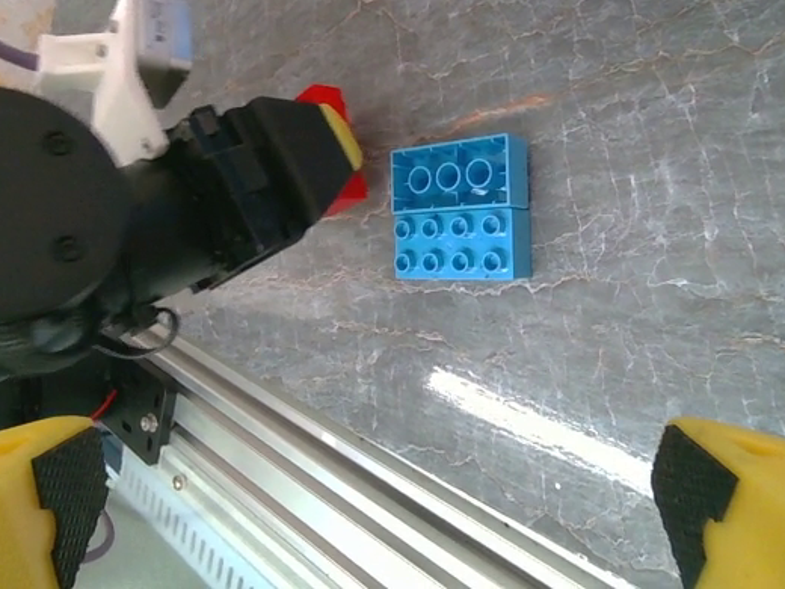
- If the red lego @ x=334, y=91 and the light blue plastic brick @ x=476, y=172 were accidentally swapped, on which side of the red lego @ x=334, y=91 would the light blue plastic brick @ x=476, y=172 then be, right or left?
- Left
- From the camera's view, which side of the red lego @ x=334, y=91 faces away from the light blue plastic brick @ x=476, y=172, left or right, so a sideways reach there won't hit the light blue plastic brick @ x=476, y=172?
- Left
